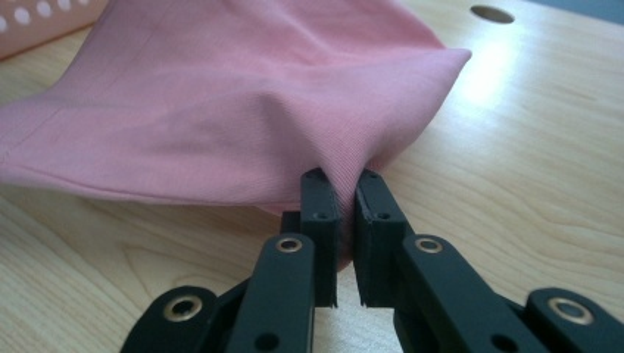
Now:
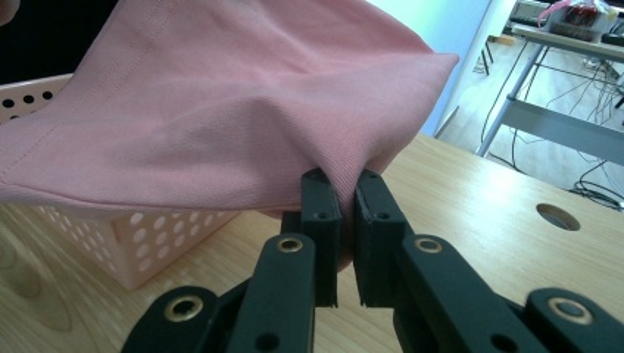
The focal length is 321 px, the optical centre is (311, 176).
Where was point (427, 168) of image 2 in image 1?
out of view
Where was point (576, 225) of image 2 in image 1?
[510, 20]
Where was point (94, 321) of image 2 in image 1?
out of view
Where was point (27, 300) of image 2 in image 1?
out of view
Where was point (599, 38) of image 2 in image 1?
out of view
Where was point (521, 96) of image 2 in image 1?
out of view
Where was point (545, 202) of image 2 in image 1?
[482, 4]
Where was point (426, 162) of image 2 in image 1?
out of view
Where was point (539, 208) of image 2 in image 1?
[474, 9]
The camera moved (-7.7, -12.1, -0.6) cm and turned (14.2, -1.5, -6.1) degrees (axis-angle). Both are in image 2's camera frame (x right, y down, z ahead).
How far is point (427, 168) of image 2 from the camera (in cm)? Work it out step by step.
Same point in image 1: out of view, so can't triangulate
Depth by eye ≈ 44.5 cm
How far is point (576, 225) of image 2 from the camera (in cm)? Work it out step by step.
Same point in image 1: (510, 20)
Lens distortion: small
With the camera's turn undone = (510, 20) rotated by (-14.2, 1.5, 6.1) degrees = (517, 128)
Parallax in y = 128 − 225 = -97 px
Pixels from centre = 128 − 176 = -48 px
Depth = (focal length × move down − pixels from centre × move ahead) / parallax = (321 × (-12.1) − (-48) × (-0.6)) / (-97) = (-3884.1 − 28.8) / (-97) = -3912.9 / (-97) = 40.3 cm
